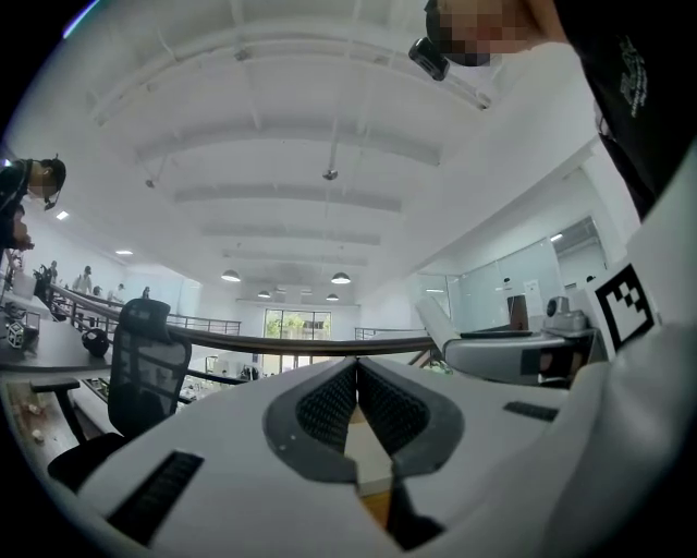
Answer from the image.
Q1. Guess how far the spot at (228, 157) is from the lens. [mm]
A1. Approximately 2147 millimeters.

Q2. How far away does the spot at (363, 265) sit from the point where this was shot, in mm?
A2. Approximately 6195 millimeters.

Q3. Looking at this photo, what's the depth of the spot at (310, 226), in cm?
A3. Approximately 442.5 centimeters.

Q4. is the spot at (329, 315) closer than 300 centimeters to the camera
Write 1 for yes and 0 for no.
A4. 0

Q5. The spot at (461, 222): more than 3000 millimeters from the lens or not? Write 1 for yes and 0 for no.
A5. 0

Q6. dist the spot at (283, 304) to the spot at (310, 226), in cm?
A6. Approximately 360.3 centimeters.

